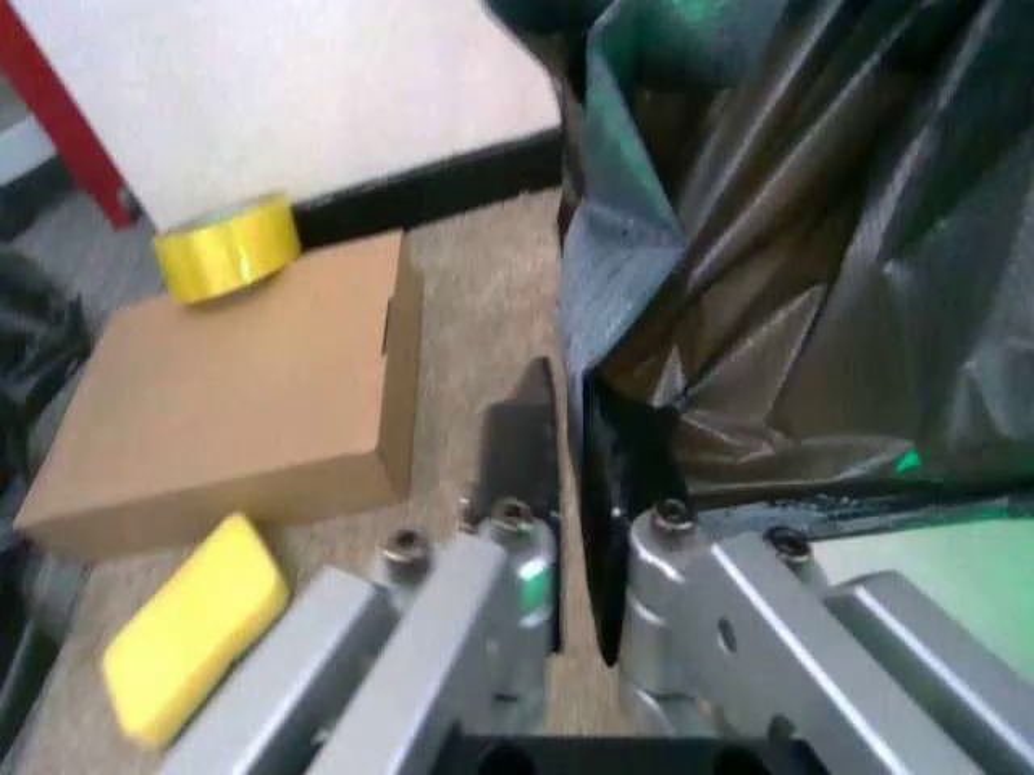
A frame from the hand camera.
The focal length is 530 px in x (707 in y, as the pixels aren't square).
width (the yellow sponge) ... 2.7in.
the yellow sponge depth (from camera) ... 14.0in.
